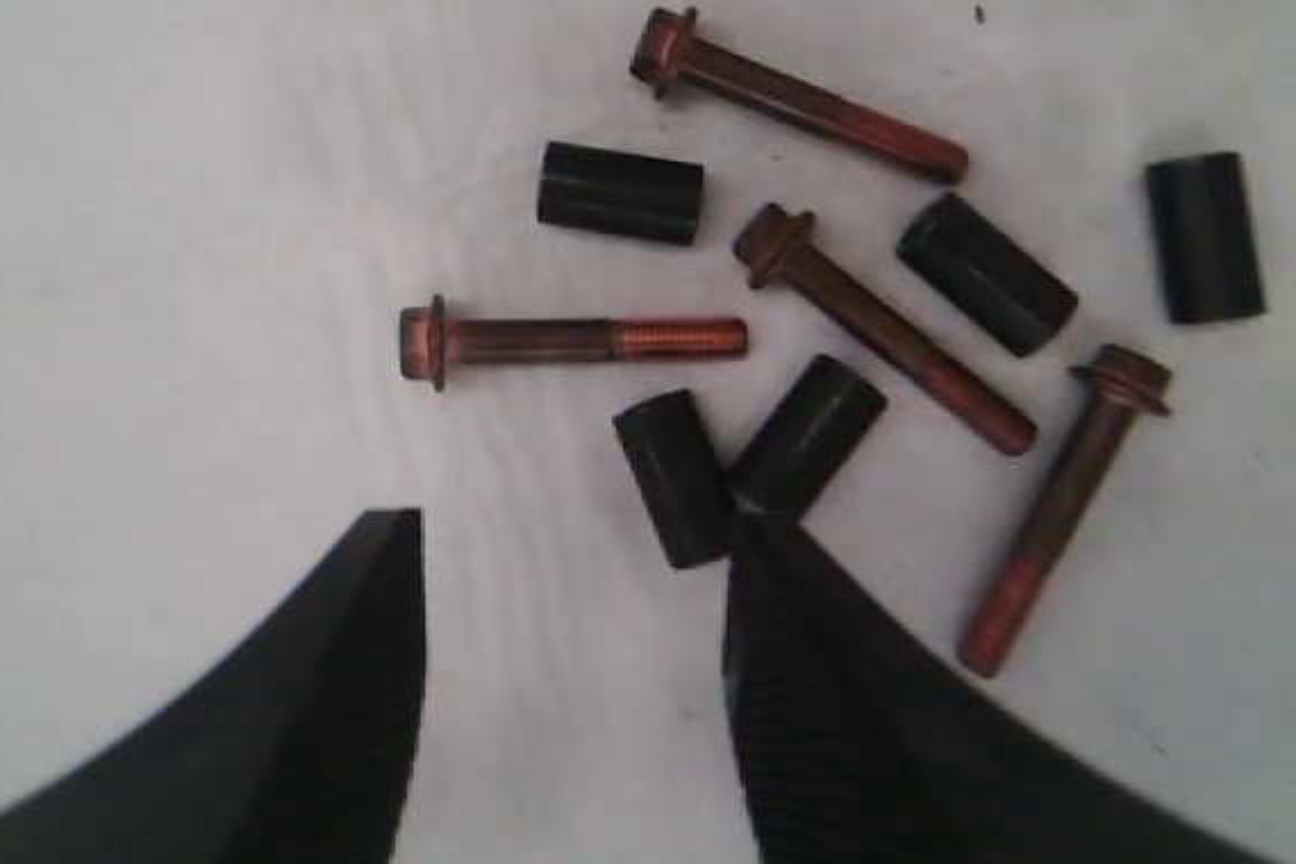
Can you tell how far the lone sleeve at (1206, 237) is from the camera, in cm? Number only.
24.0
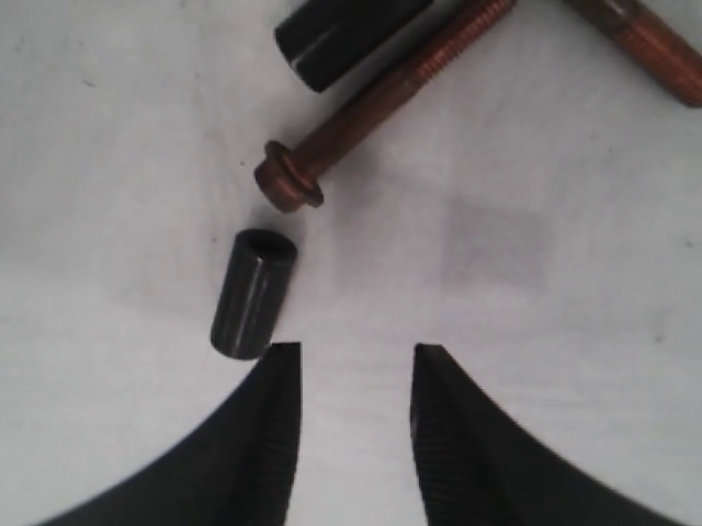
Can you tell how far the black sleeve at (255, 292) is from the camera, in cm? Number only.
15.1
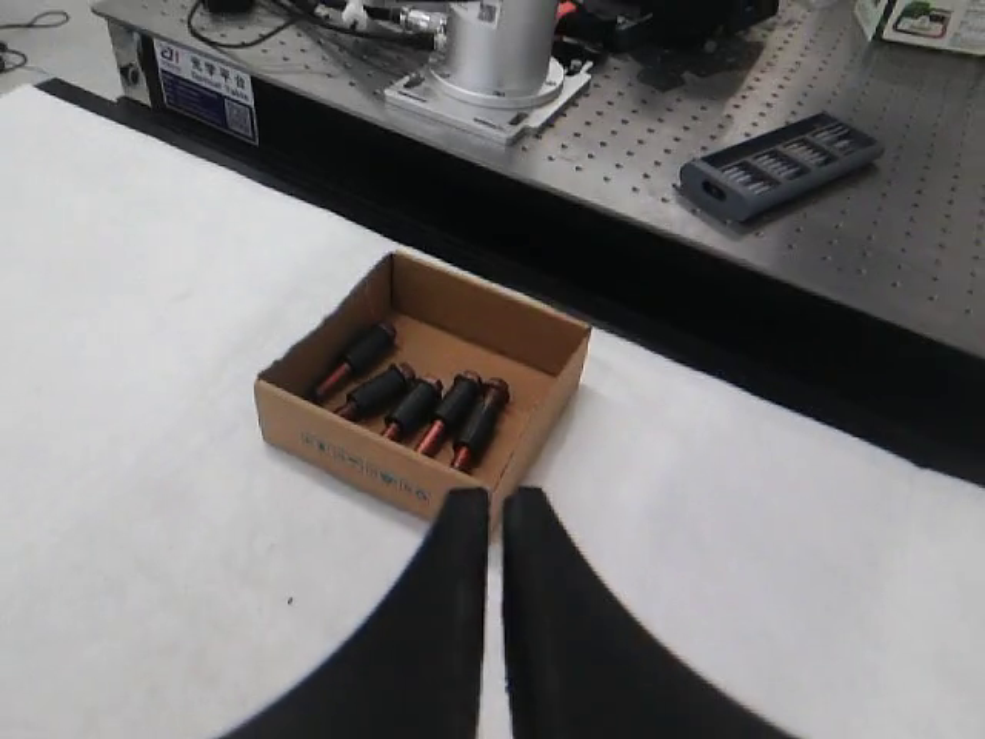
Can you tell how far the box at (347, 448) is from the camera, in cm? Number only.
41.1
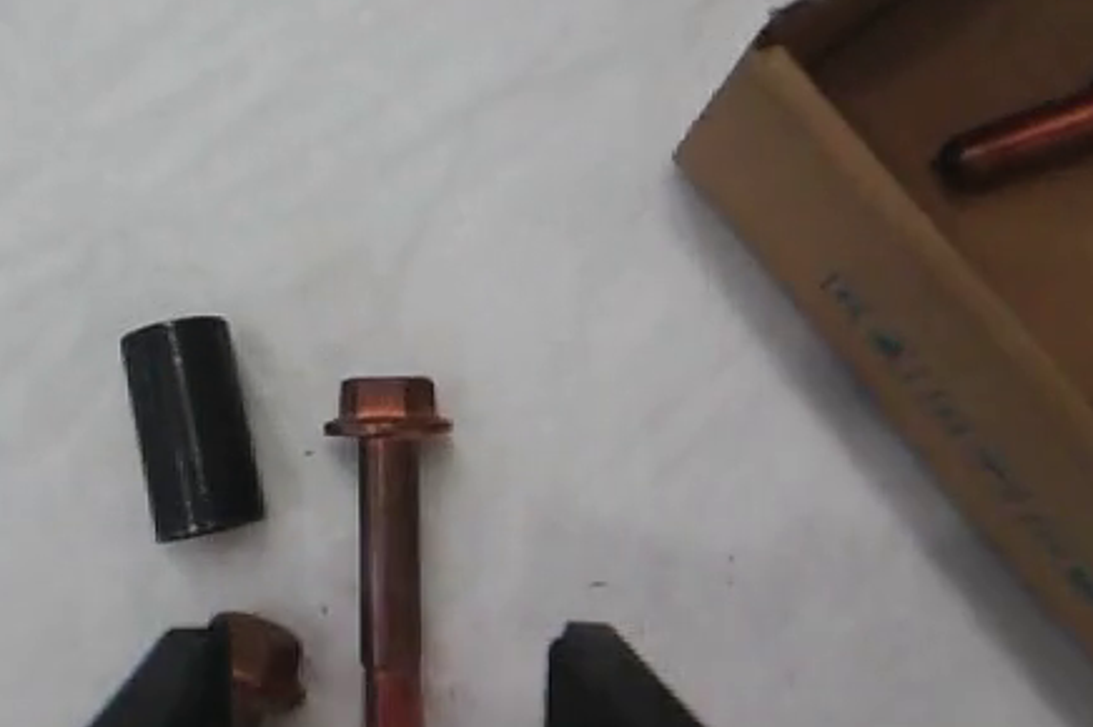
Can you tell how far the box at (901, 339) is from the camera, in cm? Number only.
17.1
